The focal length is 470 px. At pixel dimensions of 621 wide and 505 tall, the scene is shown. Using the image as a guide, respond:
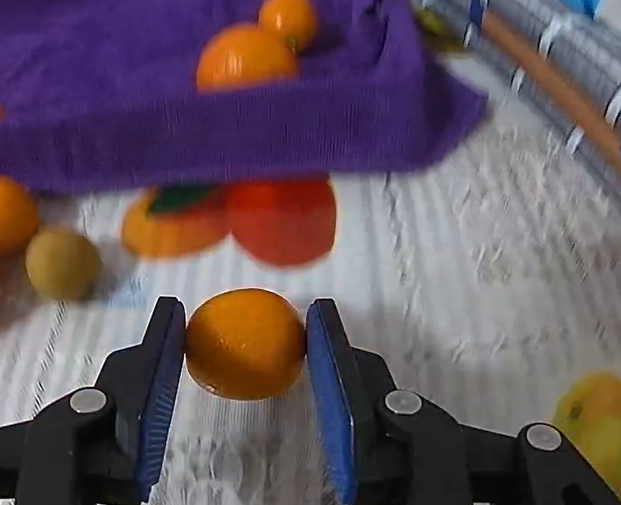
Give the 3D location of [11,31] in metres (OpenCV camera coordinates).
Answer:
(-0.227, -0.165, 0.280)

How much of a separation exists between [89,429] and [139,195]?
0.432 feet

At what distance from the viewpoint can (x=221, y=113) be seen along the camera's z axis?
0.545 ft

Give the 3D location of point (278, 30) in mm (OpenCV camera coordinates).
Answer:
(-13, -107, 212)

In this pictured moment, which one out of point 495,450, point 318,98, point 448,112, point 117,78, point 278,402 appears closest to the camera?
point 495,450

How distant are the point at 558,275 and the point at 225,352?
0.120 meters

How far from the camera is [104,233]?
175mm

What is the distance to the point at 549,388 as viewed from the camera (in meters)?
0.132

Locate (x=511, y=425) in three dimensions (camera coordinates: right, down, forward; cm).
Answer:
(6.1, 5.3, 12.7)

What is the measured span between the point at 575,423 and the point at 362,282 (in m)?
0.087

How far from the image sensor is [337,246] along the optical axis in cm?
16.8

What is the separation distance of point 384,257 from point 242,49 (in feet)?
0.317

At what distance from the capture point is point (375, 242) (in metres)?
0.168

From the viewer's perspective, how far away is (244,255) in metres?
0.168

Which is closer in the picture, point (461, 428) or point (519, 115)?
point (461, 428)

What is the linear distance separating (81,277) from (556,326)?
0.530 feet

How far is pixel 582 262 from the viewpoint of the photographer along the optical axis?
0.157 metres

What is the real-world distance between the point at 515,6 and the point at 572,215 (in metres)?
0.096

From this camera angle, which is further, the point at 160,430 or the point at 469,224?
the point at 469,224

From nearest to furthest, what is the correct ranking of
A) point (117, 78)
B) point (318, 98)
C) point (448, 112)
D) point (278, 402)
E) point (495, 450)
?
point (495, 450), point (278, 402), point (318, 98), point (448, 112), point (117, 78)

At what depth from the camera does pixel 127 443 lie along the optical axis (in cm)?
7.0

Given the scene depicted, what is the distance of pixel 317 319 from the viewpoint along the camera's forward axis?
0.111 m
